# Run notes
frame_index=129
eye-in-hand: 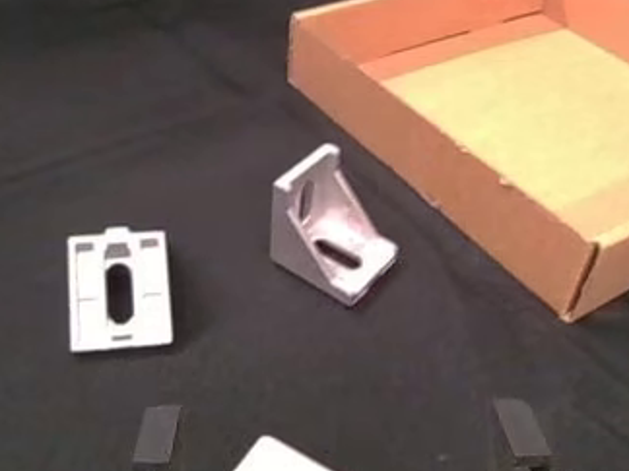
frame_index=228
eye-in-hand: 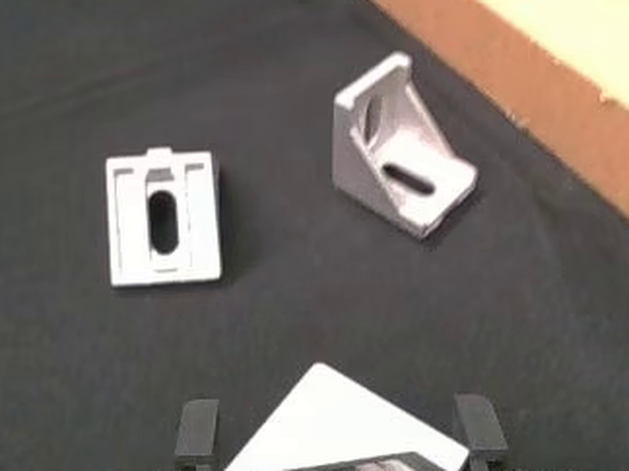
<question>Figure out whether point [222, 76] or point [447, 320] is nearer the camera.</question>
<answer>point [447, 320]</answer>
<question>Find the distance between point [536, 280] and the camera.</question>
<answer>25.2 cm</answer>
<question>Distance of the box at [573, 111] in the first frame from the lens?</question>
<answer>41.9 cm</answer>
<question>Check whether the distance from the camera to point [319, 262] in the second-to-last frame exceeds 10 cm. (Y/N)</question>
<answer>Y</answer>
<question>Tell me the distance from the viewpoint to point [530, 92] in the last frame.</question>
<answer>28.6 cm</answer>
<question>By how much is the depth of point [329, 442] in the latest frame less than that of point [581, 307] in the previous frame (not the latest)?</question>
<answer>14.7 cm</answer>
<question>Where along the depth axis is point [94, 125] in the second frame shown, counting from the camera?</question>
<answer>29.8 cm</answer>
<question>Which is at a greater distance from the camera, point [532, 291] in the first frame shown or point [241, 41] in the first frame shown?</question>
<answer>point [241, 41] in the first frame shown</answer>
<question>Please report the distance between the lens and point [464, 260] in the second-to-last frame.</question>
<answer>32.1 cm</answer>
